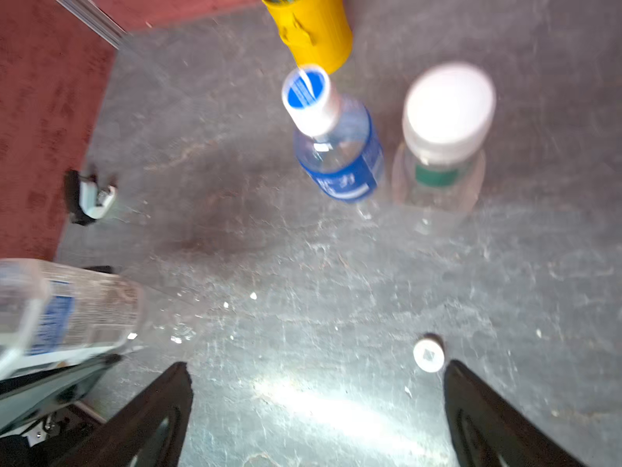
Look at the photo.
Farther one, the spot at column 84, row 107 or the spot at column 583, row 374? My answer is the spot at column 84, row 107.
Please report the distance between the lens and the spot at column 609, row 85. I'd say 0.266 metres.
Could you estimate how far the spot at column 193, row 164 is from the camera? Maybe 0.465 metres.
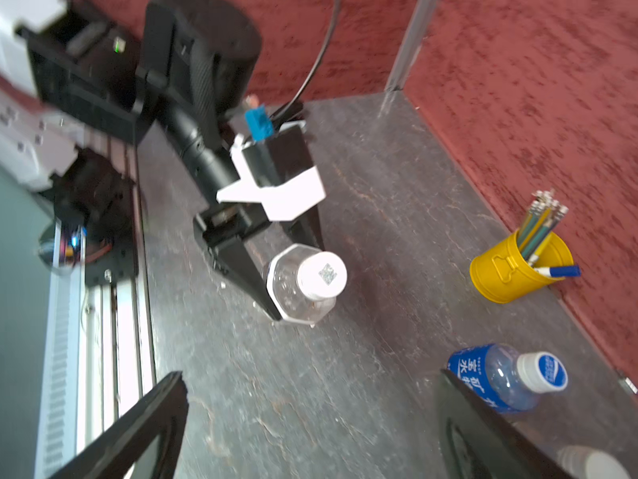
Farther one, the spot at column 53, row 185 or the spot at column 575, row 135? My answer is the spot at column 575, row 135.
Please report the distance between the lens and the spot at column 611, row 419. I'd say 0.456 metres.
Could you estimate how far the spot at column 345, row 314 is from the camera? Maybe 0.457 metres.
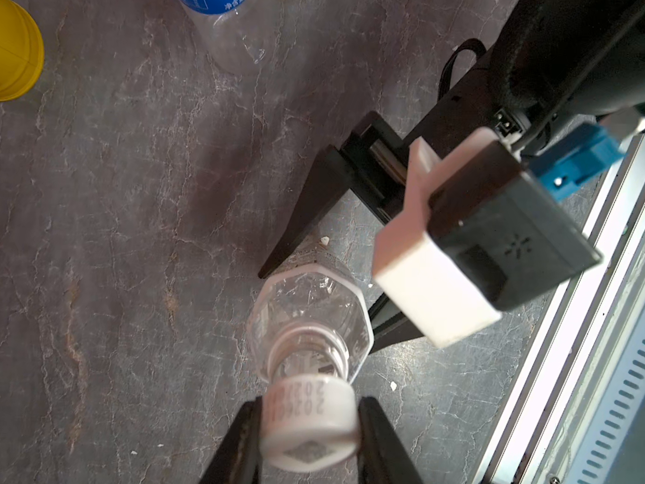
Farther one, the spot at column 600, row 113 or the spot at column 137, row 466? My answer is the spot at column 137, row 466.
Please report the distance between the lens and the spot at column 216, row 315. I'd say 0.320 metres.
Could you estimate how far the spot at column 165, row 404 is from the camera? Maybe 0.324 metres.
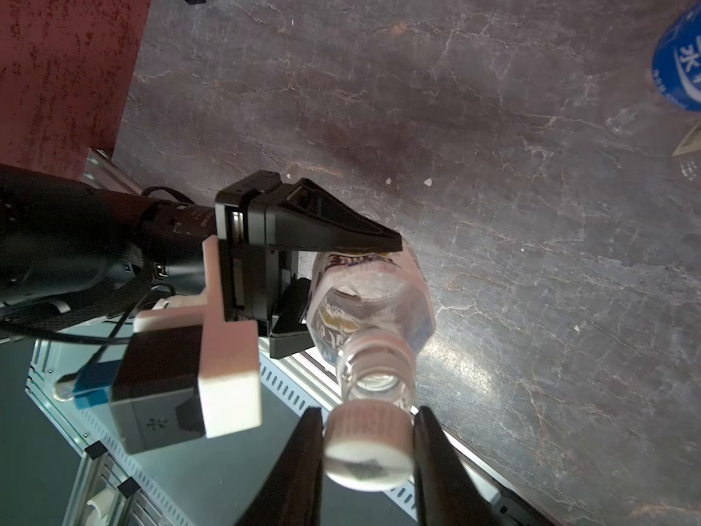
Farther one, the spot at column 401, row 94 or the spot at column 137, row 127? My answer is the spot at column 137, row 127.
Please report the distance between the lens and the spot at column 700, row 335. I'd say 0.268 metres.
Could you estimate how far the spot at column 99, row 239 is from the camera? Maybe 0.169 metres.
